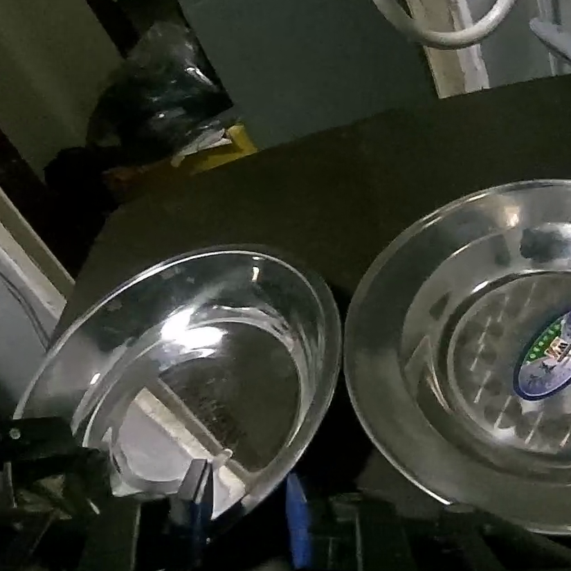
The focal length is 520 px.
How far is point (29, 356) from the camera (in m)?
0.980
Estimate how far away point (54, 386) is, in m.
0.237
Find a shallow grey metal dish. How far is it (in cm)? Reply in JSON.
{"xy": [553, 350], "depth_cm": 16.4}
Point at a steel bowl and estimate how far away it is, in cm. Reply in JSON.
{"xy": [211, 356], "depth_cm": 22.7}
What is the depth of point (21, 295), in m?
0.859
